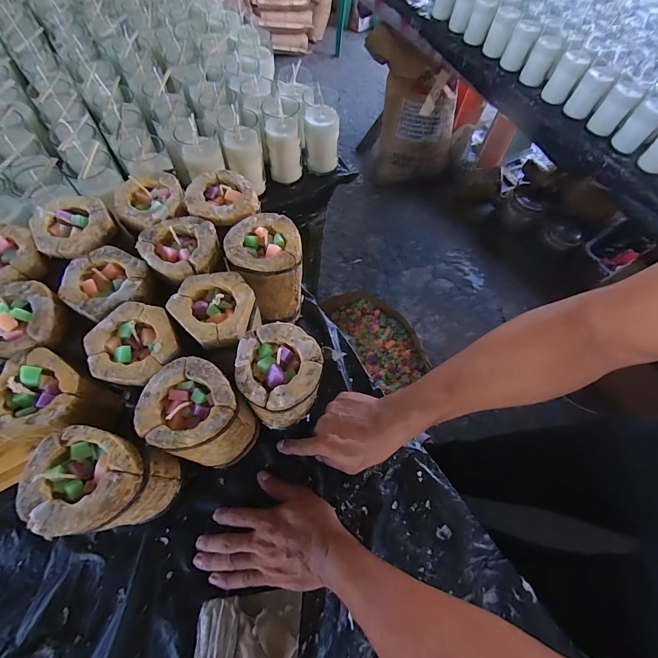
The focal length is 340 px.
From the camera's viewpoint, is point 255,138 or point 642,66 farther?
point 642,66

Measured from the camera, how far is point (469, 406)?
14.93 inches

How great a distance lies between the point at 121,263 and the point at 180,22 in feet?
2.02

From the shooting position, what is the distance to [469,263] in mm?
1481

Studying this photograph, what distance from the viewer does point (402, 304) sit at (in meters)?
1.42

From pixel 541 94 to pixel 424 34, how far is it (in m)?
0.43

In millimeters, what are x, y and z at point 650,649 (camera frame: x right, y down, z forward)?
(408, 406, 435)

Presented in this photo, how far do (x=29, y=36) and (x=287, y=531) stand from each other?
96.5 cm

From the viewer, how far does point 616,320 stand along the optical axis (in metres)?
0.31

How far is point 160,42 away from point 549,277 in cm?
146.1

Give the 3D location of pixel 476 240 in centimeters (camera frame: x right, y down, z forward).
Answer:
(64.6, -38.9, 150.4)

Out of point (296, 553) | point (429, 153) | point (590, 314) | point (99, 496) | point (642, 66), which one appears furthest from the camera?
point (429, 153)

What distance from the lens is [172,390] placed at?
0.34m

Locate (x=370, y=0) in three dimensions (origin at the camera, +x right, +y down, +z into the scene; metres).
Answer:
(0.143, -1.142, 1.191)

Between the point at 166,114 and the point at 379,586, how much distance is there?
73.7cm

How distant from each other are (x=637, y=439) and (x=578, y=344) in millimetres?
344

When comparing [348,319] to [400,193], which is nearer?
[348,319]

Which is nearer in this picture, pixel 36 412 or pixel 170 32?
pixel 36 412

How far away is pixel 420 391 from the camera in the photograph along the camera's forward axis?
38.8cm

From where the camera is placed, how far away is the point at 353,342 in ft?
3.62

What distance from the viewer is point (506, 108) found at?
3.185ft

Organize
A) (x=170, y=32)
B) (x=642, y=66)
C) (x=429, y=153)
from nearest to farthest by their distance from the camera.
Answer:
1. (x=170, y=32)
2. (x=642, y=66)
3. (x=429, y=153)

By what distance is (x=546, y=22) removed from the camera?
89.1cm
